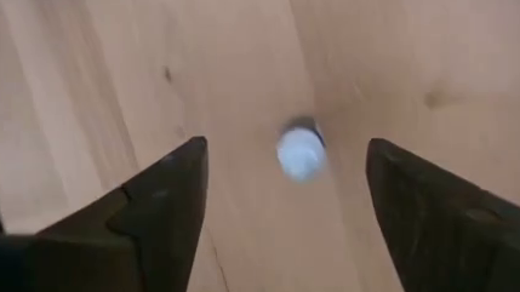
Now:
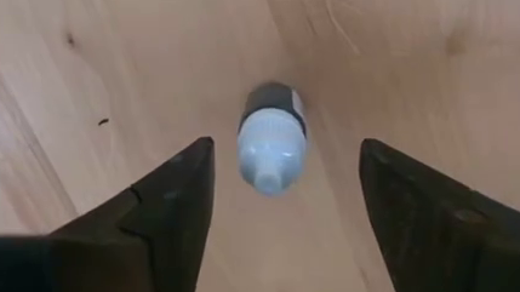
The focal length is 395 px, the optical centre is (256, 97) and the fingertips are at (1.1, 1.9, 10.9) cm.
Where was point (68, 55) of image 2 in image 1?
[164, 85]
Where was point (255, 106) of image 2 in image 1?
[289, 127]
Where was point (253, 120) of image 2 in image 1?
[289, 135]
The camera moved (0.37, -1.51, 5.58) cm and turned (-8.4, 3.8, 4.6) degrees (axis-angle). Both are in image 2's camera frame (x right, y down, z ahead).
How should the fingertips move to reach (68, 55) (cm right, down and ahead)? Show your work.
In image 1: (164, 85)
Lens distortion: small
Without the rotation = (164, 85) rotated by (8.4, -3.8, -4.6) degrees = (131, 34)
Disparity in x = 131 - 68 = 63 px
Pixels from centre = 131 - 256 = -125 px
Depth = (focal length × move right - pixels from centre × move ahead) / disparity = (395 × 0.37 - (-125) × 5.58) / 63 = (146.15 - (-697.5)) / 63 = 843.65 / 63 = 13.4 cm
Right of the camera = (x - centre x) × depth / focal length = (68 - 256) × 13.4 / 395 = -6.4 cm
Down from the camera = (y - centre y) × depth / focal length = (55 - 97) × 13.4 / 395 = -1.4 cm
Offset = (right, down, depth) - fingertips = (-6.4, -1.4, 13.4) - (1.1, 1.9, 10.9) = (-7.5, -3.3, 2.5) cm
Would the fingertips close on that exact spot? no
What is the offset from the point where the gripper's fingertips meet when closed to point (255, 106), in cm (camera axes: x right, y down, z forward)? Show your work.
In image 1: (289, 127)
Lens distortion: small
Without the rotation = (289, 127) rotated by (8.4, -3.8, -4.6) degrees = (263, 67)
Disparity in y = 67 - 106 = -39 px
Pixels from centre = 67 - 97 = -30 px
Depth = (focal length × move down - pixels from centre × move ahead) / disparity = (395 × (-1.51) - (-30) × 5.58) / (-39) = (-596.45 - (-167.4)) / (-39) = -429.05 / (-39) = 11.0 cm
Right of the camera = (x - centre x) × depth / focal length = (255 - 256) × 11.0 / 395 = 0.0 cm
Down from the camera = (y - centre y) × depth / focal length = (106 - 97) × 11.0 / 395 = 0.3 cm
Offset = (right, down, depth) - fingertips = (0.0, 0.3, 11.0) - (1.1, 1.9, 10.9) = (-1.1, -1.6, 0.1) cm
Would the fingertips close on that exact spot? maybe
